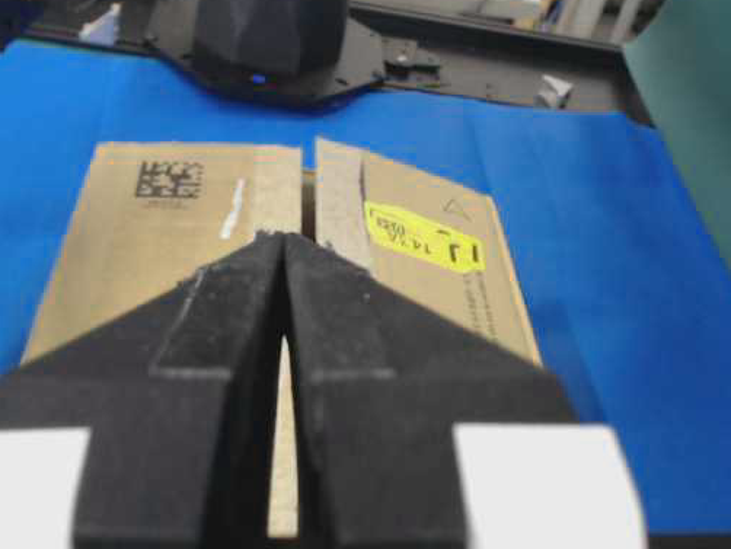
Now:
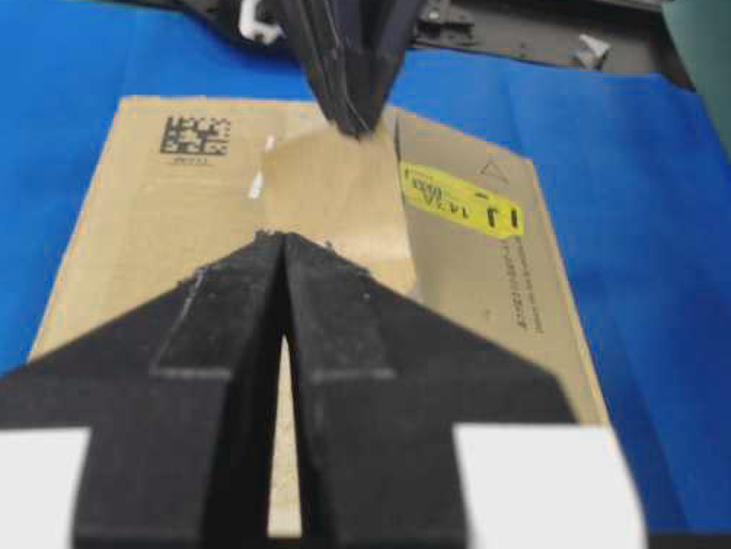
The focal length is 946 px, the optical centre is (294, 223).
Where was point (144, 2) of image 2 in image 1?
[120, 49]
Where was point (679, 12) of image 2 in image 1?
[639, 51]
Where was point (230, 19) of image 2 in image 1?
[205, 65]
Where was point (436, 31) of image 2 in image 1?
[404, 73]
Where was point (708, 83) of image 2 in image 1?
[667, 120]
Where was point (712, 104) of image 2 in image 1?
[671, 140]
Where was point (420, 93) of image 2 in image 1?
[386, 135]
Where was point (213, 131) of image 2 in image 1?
[186, 175]
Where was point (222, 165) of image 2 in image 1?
[194, 207]
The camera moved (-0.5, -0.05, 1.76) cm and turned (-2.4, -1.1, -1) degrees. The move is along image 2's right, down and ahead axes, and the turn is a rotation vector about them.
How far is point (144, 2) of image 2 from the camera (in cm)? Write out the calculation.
Match in image 1: (120, 49)
Lens distortion: small
With the camera's turn undone = (120, 49) rotated by (2.4, 1.1, 1) degrees = (141, 5)
Parallax in x = 141 - 144 = -3 px, too small to triangulate
Depth ≈ 78.9 cm
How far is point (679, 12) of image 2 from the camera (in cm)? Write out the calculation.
Match in image 1: (639, 51)
Lens distortion: small
With the camera's turn undone = (639, 51) rotated by (2.4, 1.1, 1) degrees = (666, 15)
Parallax in x = 666 - 679 = -13 px
Pixels from centre = 666 - 294 = 372 px
Depth = (focal length · move right - pixels from centre · move ahead) / parallax = (946 · (-0.5) - 372 · 1.76) / (-13) = (-473 - 654.72) / (-13) = -1127.72 / (-13) = 86.7 cm
